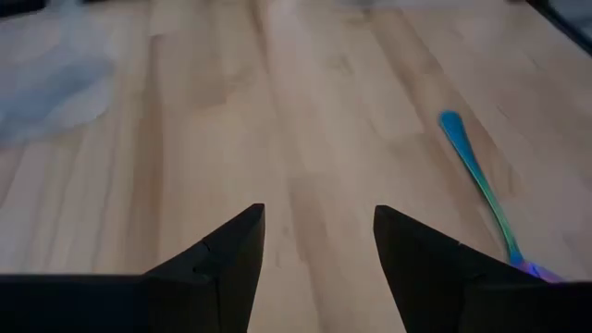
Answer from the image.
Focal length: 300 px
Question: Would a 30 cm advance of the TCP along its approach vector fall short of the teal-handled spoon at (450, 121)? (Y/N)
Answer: N

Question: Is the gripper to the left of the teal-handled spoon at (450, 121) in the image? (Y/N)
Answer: Y

